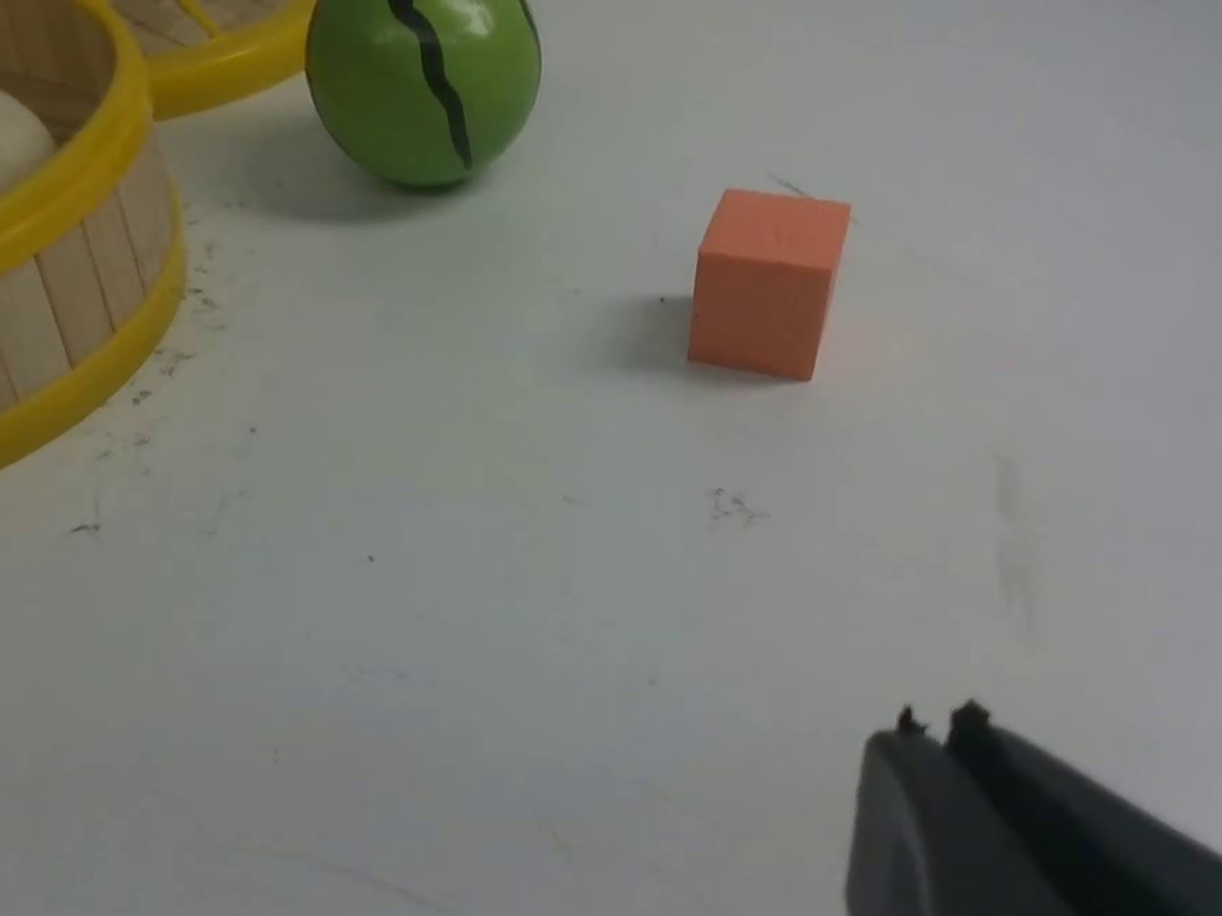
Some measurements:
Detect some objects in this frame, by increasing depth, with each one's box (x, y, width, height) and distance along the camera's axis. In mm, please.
orange cube: [689, 190, 162, 191]; 319 mm
green striped ball: [306, 0, 235, 187]; 379 mm

